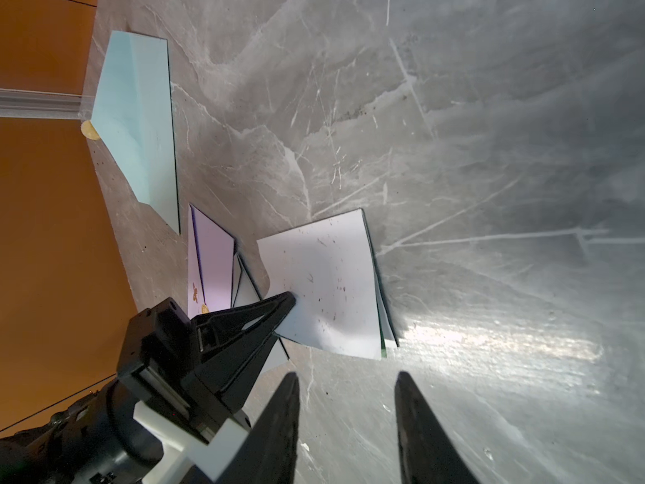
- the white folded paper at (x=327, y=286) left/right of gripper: left
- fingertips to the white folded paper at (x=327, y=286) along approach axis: 0.106 m
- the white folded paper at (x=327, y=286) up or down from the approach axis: down
